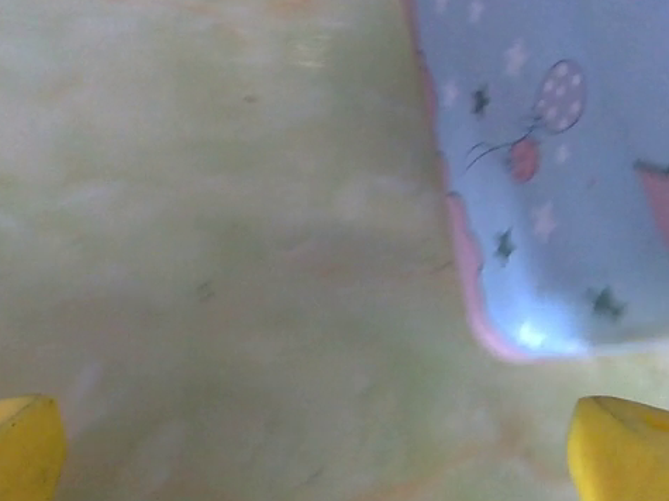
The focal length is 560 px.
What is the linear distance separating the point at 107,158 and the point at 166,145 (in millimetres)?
13

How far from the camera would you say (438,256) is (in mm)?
130

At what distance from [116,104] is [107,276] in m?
0.04

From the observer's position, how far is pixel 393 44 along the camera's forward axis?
0.480ft

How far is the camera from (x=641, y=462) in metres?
0.08

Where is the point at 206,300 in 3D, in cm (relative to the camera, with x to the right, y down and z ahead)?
(-2.7, 1.0, 11.6)

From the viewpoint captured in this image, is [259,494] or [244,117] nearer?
[259,494]

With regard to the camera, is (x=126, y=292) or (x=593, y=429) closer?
(x=593, y=429)

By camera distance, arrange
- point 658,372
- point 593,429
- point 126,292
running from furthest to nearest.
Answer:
1. point 658,372
2. point 126,292
3. point 593,429

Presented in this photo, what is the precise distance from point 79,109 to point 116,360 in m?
0.06

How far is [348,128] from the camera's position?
0.444ft

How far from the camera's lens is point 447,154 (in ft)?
0.44

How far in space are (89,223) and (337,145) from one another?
2.33 inches

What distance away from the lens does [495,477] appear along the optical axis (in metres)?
0.12

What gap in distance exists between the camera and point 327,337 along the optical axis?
119 millimetres

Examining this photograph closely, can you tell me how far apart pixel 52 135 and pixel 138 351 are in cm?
5.2

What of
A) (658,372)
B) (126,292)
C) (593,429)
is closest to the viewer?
(593,429)

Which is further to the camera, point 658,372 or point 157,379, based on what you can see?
point 658,372

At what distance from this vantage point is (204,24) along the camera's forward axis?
13.6cm

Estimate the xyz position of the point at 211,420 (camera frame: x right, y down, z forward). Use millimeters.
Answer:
(-24, 33, 109)

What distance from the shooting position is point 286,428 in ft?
0.37

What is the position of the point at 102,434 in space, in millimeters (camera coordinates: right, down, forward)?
(-44, 35, 104)

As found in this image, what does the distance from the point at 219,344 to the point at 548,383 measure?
73mm
